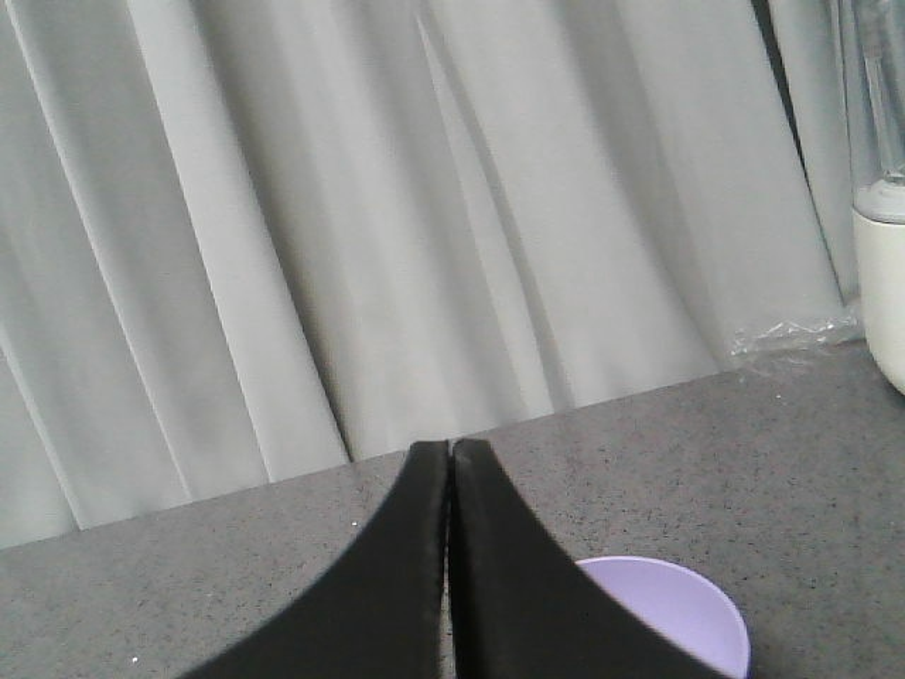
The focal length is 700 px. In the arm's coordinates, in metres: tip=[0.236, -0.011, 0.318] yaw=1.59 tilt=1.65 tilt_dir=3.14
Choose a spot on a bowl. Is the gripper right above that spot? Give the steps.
Bowl: at (679, 624)
Spot straight below the gripper: below the image
Gap right in the image ≈ 0.074 m
Gap up in the image ≈ 0.210 m
Image right, in the arm's axes = (cos(yaw), sin(yaw)) = (cos(1.59), sin(1.59)) = (-0.019, 1.000)
Image up, in the arm's axes = (-sin(yaw), cos(yaw)) = (-1.000, -0.019)
Move = gap right · image right + gap up · image up = 0.074 · (-0.019, 1.000) + 0.210 · (-1.000, -0.019) = (-0.211, 0.070) m
Goal = tip + move = (0.236, -0.011) + (-0.211, 0.070) = (0.025, 0.059) m
Length of the move = √((-0.211)² + 0.070²) = 0.222 m
Lined up (within 0.02 m)? 0.222 ≥ 0.02, so no
